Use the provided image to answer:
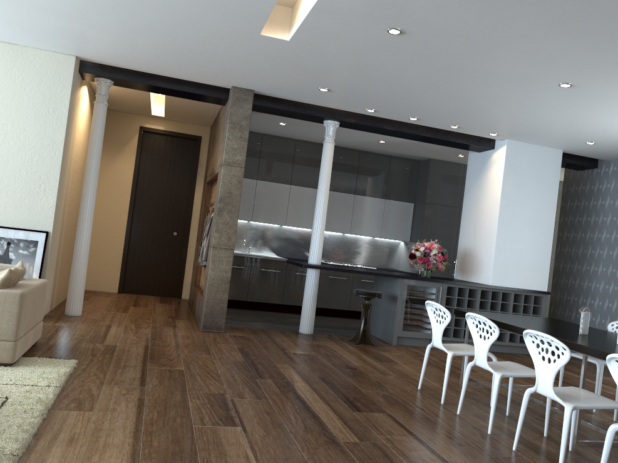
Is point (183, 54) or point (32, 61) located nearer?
point (183, 54)

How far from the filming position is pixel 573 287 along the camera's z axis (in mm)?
8693

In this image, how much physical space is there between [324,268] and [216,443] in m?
4.02

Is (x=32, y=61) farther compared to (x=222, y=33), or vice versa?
(x=32, y=61)

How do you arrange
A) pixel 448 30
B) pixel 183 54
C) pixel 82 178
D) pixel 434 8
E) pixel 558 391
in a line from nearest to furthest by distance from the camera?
pixel 558 391, pixel 434 8, pixel 448 30, pixel 183 54, pixel 82 178

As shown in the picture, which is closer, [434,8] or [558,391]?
[558,391]

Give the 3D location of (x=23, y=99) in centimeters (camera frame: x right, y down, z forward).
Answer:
(-316, -146, 616)

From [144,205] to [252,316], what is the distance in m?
2.74

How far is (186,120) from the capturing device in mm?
9262

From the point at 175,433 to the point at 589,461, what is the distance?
2.69 meters

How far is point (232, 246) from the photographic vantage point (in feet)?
22.2

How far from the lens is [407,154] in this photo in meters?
9.91

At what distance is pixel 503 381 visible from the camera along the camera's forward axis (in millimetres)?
5909

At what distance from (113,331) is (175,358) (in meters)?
1.24

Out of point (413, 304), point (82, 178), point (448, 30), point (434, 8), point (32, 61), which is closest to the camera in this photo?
point (434, 8)

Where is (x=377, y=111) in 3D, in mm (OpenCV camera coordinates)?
(881, -1541, 7090)

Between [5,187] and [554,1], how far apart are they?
5634mm

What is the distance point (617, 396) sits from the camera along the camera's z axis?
480 cm

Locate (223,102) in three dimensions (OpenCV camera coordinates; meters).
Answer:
(-1.11, -1.68, 7.21)

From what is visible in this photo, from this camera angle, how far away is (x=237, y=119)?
22.2 ft

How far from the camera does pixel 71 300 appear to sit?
6684 mm

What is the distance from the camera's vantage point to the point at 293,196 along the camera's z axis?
9.72m

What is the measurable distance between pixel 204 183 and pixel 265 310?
7.79ft
